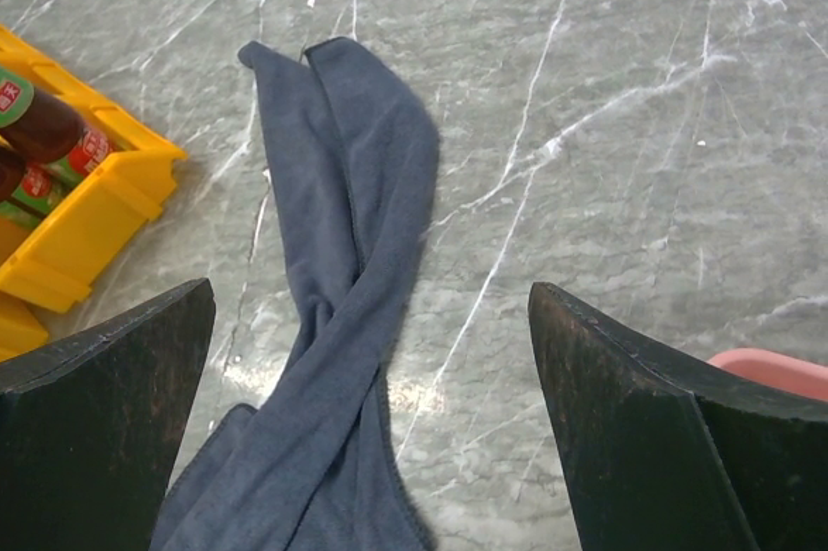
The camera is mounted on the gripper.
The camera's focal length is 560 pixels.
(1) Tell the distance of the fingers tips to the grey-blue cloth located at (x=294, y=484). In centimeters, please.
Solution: approx. 24.6 cm
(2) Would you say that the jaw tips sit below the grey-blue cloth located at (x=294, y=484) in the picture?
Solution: no
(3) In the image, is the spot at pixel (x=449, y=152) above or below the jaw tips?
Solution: above
